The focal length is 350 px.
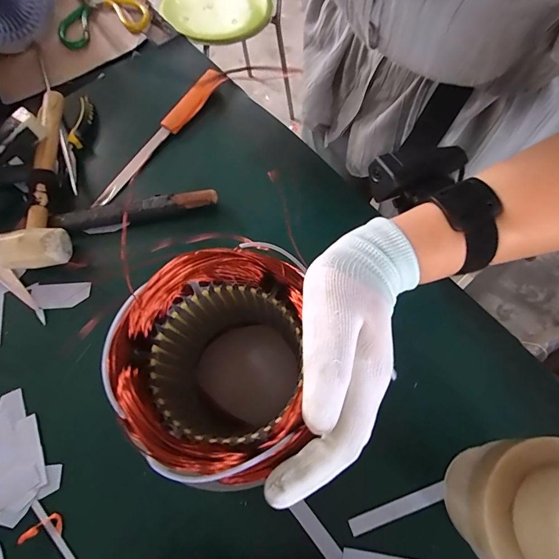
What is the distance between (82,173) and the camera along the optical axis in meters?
0.48

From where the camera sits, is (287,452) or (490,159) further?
(490,159)

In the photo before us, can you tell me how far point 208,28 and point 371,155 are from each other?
3.201 ft

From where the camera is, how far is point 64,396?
37.9cm

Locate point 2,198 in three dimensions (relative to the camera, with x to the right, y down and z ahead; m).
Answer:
(-0.377, -0.110, 0.476)

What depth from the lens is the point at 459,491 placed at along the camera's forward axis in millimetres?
297

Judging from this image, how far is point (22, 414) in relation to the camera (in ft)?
1.20

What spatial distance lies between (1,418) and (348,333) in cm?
38.9

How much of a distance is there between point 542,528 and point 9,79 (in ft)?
2.89

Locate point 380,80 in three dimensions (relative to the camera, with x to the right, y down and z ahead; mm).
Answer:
(107, -210, 368)

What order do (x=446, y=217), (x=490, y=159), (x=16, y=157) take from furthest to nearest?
(x=16, y=157) → (x=490, y=159) → (x=446, y=217)

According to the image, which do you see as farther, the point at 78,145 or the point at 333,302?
the point at 78,145

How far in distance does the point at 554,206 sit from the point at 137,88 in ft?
1.84

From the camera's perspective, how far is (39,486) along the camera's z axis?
1.122 ft

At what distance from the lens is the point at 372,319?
195mm

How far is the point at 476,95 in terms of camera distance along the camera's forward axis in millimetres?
322

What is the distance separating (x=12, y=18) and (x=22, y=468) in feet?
2.14

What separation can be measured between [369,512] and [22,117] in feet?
1.94

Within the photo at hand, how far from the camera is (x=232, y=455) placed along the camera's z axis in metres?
0.20

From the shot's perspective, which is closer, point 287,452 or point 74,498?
point 287,452

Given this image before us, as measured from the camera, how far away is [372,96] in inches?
15.37

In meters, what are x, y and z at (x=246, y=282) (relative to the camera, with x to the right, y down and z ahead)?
(-0.024, 0.002, 0.253)

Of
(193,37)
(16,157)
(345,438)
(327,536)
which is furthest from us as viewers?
(193,37)
